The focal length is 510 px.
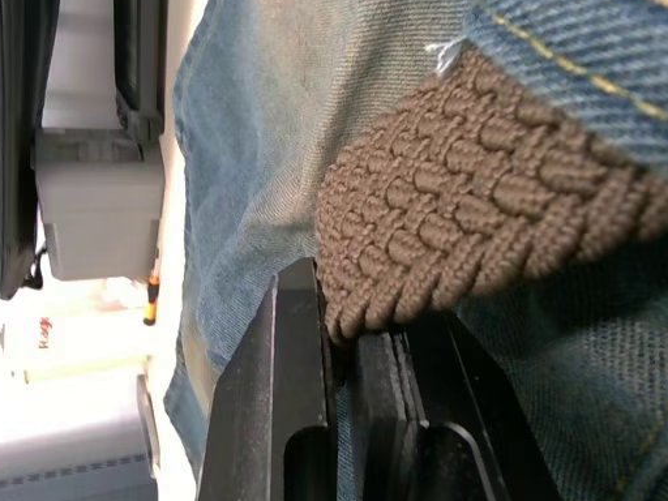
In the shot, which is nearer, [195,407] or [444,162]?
[444,162]

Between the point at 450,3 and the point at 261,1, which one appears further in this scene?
the point at 261,1

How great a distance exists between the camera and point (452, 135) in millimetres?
64

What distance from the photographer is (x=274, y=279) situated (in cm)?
7.9

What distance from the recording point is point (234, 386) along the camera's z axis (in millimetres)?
66

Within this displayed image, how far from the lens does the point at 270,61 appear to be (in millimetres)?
170

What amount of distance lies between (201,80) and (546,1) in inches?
8.07

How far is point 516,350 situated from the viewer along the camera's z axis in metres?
0.087

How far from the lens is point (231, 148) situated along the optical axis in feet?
0.685

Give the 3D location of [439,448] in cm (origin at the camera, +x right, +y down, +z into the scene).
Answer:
(1.2, 2.3, 5.9)

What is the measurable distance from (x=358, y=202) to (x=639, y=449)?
5.2 cm

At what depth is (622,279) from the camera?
7.0cm

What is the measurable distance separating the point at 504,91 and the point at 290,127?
96 mm

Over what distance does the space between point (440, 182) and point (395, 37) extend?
5.3 cm

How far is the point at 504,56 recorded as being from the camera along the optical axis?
61mm

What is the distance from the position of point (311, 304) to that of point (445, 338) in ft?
0.061

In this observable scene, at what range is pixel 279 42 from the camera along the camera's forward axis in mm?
161

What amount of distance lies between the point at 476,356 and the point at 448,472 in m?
0.015

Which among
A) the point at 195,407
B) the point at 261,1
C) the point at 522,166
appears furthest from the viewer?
the point at 195,407

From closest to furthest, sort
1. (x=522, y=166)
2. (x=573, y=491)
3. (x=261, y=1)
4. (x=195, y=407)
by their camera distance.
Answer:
(x=522, y=166), (x=573, y=491), (x=261, y=1), (x=195, y=407)

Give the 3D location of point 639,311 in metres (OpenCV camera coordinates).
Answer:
(0.042, 0.008, 0.071)

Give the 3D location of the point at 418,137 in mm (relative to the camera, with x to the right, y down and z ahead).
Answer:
(11, -15, 69)

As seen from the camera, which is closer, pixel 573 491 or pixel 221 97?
pixel 573 491
